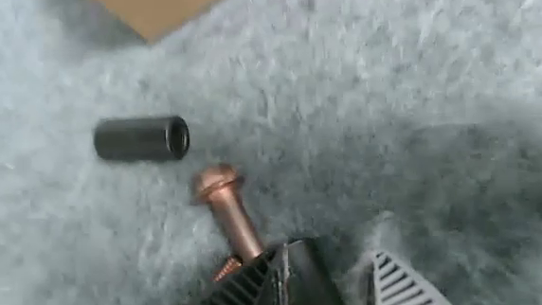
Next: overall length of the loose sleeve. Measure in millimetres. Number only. 37
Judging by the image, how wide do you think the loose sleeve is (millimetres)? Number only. 17
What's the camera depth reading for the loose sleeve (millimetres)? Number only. 167
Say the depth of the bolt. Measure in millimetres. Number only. 161
